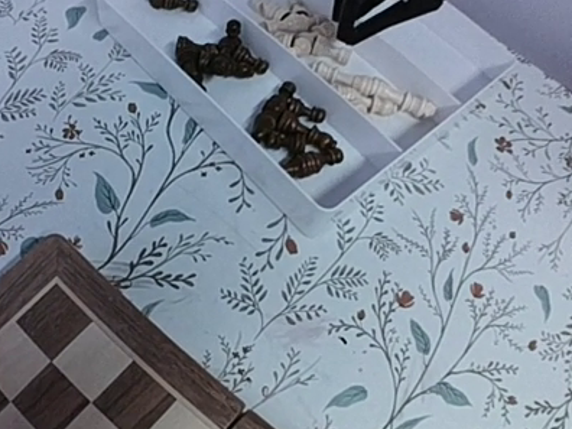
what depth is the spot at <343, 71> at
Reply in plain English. The estimated depth of the spot at <343, 71> from the camera is 39.0 cm.
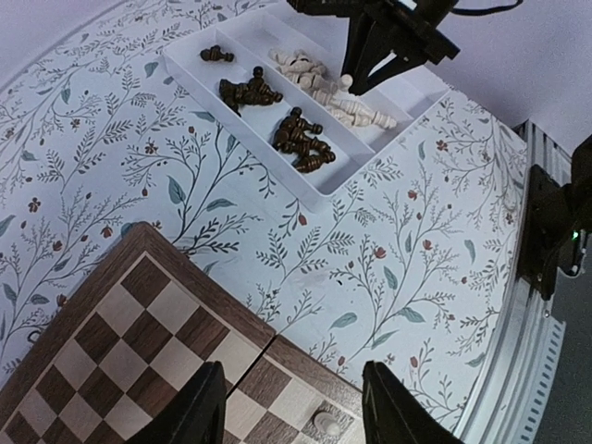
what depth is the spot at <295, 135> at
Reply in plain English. The estimated depth of the spot at <295, 135> from the camera is 31.1 cm.
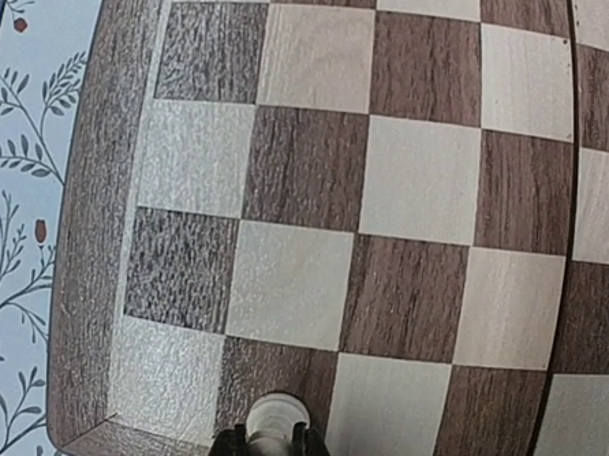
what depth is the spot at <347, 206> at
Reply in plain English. The estimated depth of the spot at <347, 206> from the camera is 11.6 cm.
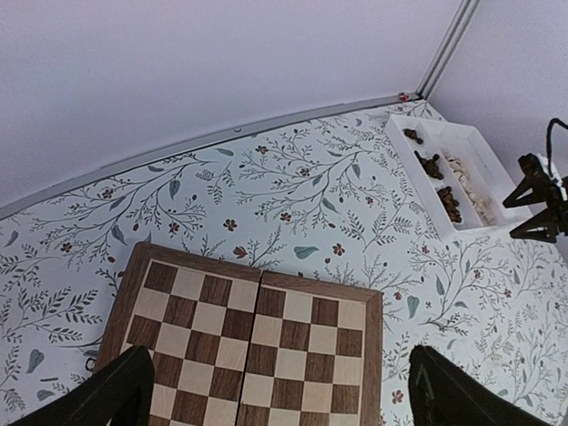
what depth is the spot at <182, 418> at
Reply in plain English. The estimated depth of the spot at <182, 418> from the camera is 22.8 cm.
